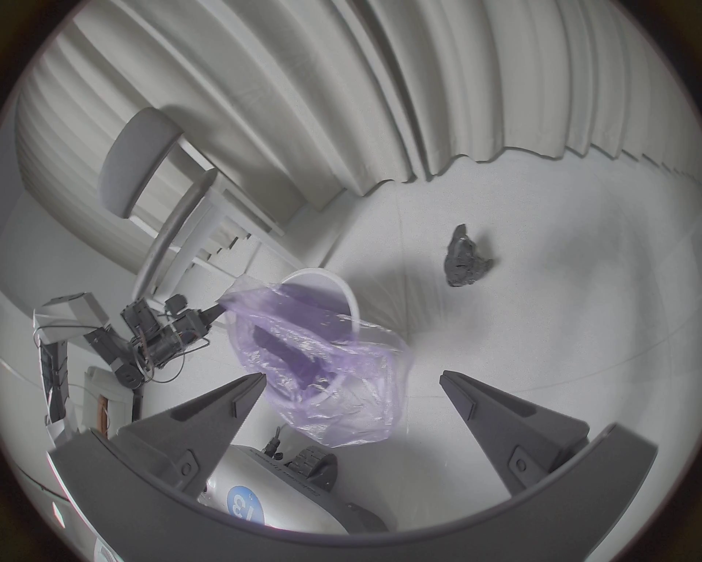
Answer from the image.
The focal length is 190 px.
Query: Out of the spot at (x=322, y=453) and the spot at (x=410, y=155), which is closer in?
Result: the spot at (x=322, y=453)
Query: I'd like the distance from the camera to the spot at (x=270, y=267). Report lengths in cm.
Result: 80.3 centimeters
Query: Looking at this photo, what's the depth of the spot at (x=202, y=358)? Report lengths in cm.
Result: 79.3 centimeters
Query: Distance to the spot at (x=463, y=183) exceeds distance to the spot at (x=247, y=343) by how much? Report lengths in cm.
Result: 24.9 centimeters
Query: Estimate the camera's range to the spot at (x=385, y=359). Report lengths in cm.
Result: 19.1 centimeters
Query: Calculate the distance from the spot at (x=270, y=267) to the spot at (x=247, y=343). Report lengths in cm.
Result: 58.2 centimeters
